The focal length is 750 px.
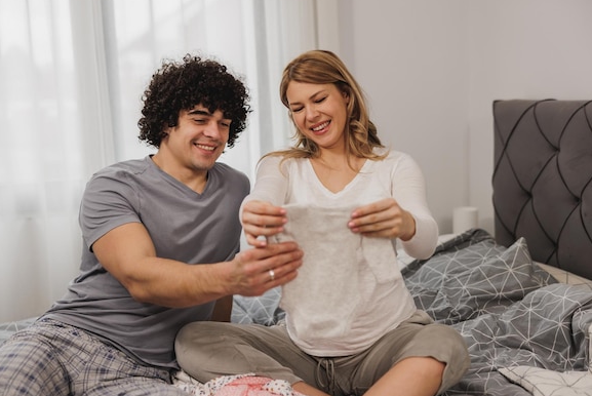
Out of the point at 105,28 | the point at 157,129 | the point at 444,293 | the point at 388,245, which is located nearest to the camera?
the point at 388,245

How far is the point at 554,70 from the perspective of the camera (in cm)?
287

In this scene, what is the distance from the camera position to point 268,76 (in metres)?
3.25

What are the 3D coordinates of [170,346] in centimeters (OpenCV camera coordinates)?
(-32, 38, 194)

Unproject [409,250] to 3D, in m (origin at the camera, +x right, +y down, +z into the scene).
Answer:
(0.27, 0.13, 1.79)

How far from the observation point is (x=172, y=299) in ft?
5.69

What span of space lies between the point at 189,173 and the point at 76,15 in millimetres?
1205

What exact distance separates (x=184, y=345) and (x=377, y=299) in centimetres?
50

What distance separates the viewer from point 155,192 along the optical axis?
1.95 m

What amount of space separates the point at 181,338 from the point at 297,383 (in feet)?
1.08

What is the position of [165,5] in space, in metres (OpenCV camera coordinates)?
(-0.53, -0.78, 3.04)

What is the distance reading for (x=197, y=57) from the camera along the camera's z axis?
2.11 meters

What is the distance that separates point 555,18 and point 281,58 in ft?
3.70

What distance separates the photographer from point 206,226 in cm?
196

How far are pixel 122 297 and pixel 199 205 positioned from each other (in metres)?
0.30

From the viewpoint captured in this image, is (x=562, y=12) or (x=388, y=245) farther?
(x=562, y=12)

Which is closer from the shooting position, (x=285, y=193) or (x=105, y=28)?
(x=285, y=193)

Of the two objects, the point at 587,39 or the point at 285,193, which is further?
the point at 587,39

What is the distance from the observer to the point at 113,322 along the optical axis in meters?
1.89

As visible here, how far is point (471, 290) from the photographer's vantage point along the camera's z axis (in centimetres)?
247

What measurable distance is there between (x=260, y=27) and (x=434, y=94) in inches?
35.2

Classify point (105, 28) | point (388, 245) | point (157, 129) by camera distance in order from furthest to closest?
point (105, 28), point (157, 129), point (388, 245)

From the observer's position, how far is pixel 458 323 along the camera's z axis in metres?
2.37
